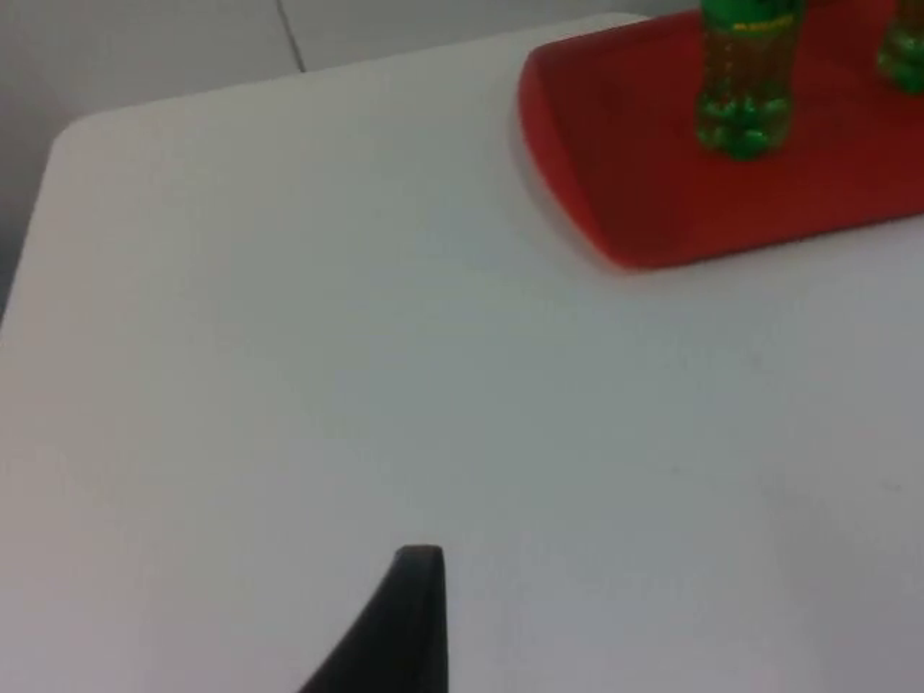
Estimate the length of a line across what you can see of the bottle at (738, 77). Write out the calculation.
Real size ≈ 5.3 cm
Edges: (704, 76), (790, 80)
Size in the image = √((790 − 704)² + (80 − 76)²) = 86 px
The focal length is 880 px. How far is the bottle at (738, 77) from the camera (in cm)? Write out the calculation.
Depth = focal length × real size ÷ size in the image = 880 × 5.3 ÷ 86 = 54.2 cm
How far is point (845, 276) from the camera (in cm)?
52.4
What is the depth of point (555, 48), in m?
0.686
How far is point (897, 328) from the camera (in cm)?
49.5
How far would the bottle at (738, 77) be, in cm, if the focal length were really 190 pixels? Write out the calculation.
Depth = focal length × real size ÷ size in the image = 190 × 5.3 ÷ 86 = 11.7 cm
